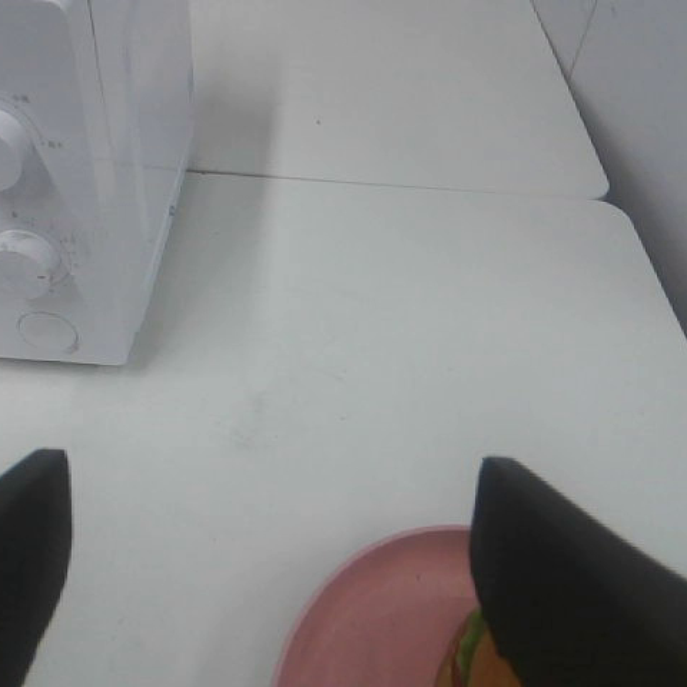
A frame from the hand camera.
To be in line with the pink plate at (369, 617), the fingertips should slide 0.05 m right.
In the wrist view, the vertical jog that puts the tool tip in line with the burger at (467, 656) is 0.18 m down.
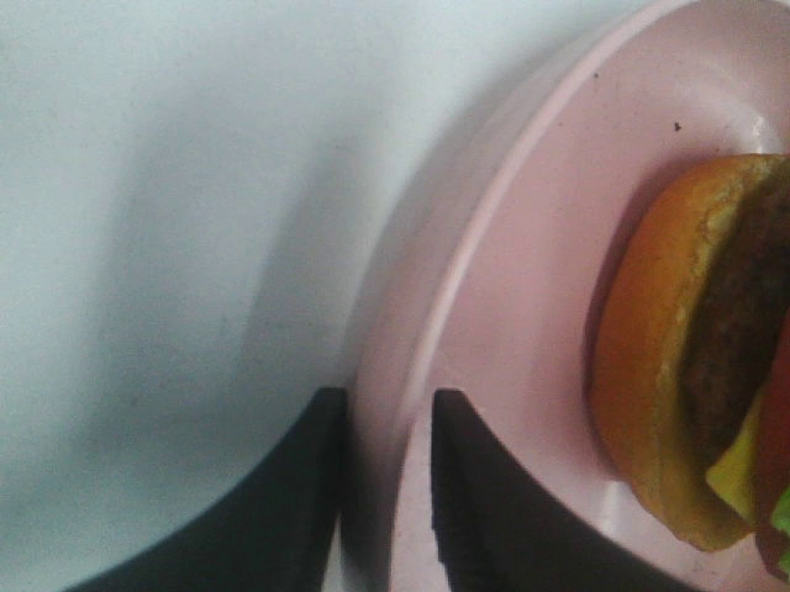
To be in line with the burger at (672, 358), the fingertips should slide 0.06 m right.
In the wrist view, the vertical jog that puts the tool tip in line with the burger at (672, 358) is 0.01 m up.
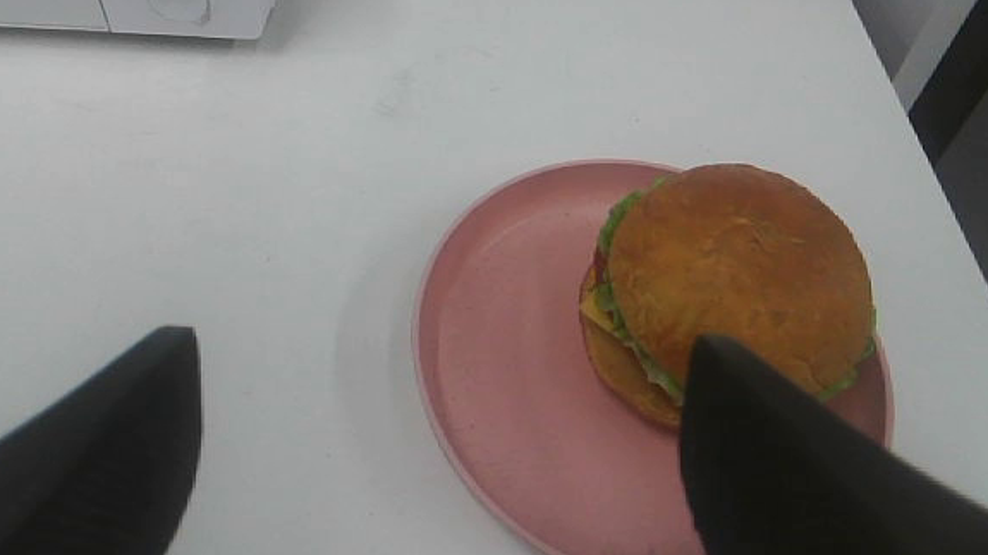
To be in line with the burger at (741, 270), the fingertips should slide 0.11 m right.
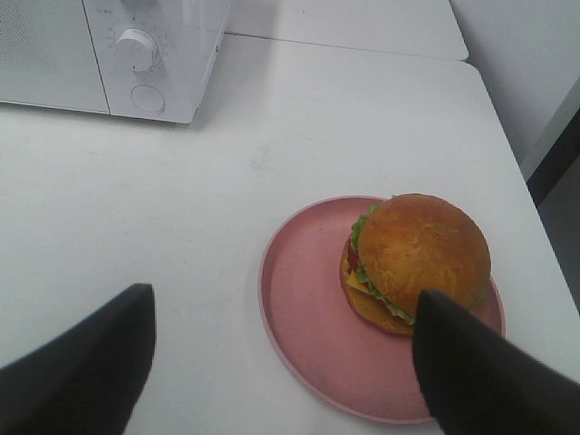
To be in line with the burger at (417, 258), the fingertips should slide 0.09 m right.
